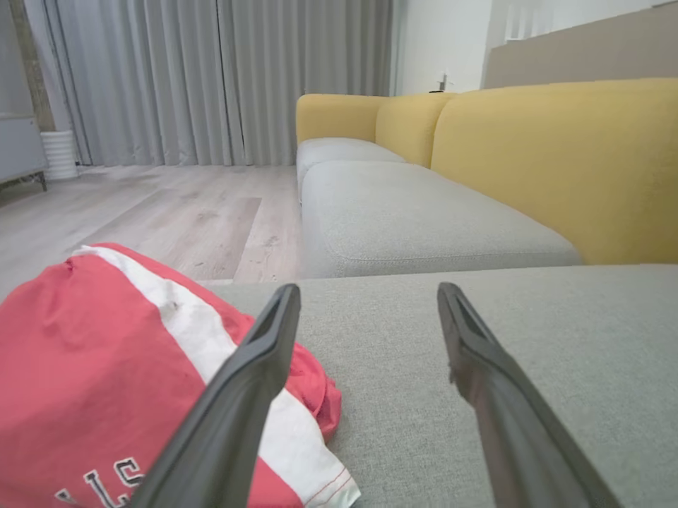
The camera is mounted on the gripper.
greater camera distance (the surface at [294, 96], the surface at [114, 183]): the surface at [294, 96]
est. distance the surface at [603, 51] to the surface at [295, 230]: 1.40m
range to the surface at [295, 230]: 1.77m
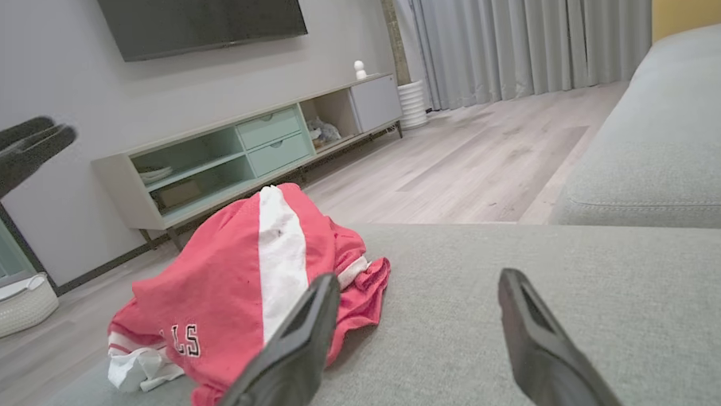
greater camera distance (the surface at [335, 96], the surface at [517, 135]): the surface at [335, 96]
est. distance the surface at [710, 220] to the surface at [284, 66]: 2.75m
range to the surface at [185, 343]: 0.30m
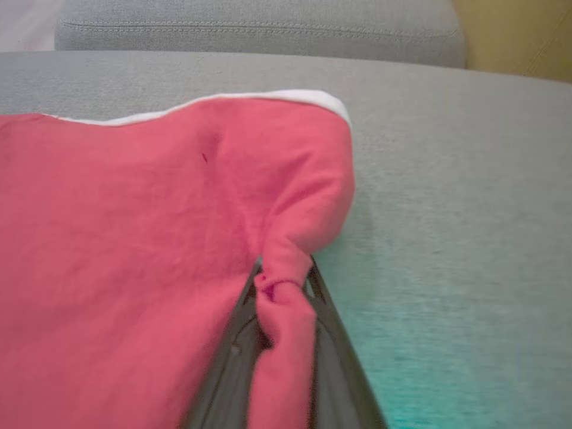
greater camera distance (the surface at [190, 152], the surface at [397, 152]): the surface at [397, 152]
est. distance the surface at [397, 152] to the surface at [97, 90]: 0.19m
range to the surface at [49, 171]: 0.12m
